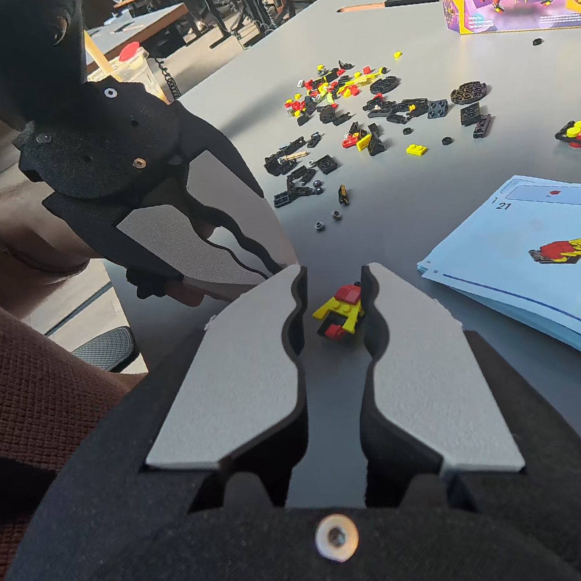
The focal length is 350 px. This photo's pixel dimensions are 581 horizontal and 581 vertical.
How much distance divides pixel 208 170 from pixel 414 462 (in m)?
0.180

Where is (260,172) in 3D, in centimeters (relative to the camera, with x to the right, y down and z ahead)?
(-2.9, -13.2, 40.1)

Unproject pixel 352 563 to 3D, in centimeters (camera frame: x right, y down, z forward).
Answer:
(0.9, 3.7, 4.6)

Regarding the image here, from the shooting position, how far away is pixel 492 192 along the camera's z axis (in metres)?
0.231

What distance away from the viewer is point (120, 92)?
0.198 m

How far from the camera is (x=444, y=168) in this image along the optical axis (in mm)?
268

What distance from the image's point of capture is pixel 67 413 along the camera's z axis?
0.204 meters

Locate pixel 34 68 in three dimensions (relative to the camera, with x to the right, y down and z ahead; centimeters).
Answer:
(-9.9, -8.8, 15.5)

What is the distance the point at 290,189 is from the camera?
1.110 feet

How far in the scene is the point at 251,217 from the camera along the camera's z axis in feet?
0.648

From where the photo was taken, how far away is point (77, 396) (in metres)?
0.218

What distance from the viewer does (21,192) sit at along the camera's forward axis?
0.231 m

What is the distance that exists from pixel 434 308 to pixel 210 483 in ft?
0.235

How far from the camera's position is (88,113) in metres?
0.192
